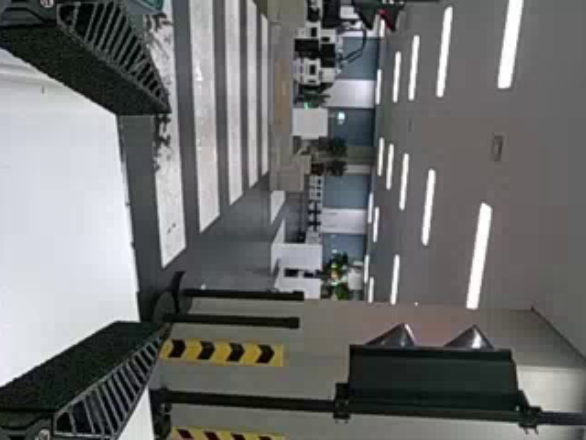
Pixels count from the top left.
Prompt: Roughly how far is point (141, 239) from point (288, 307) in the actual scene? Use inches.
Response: They're about 51.6 inches apart.

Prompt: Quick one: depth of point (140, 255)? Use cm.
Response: 227.1 centimeters.

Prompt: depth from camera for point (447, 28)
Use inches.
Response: It's 223.4 inches away.

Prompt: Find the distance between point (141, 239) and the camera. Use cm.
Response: I'd say 229.6 centimeters.

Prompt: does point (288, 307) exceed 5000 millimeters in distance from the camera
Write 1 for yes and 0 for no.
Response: 0

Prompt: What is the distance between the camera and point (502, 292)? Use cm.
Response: That's 359.4 centimeters.

